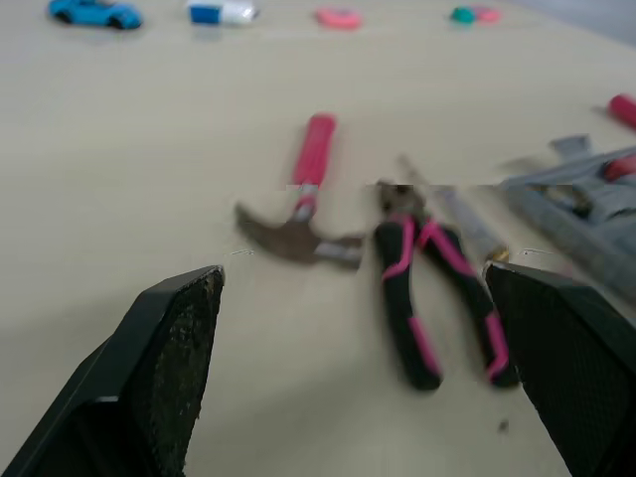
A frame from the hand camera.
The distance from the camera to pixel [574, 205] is 26.3 centimetres.
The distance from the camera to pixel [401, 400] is 15.9 centimetres.
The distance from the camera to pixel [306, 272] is 20.4 centimetres.
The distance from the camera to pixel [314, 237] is 21.3 centimetres.
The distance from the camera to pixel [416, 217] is 22.8 centimetres.
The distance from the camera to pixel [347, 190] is 26.4 centimetres.
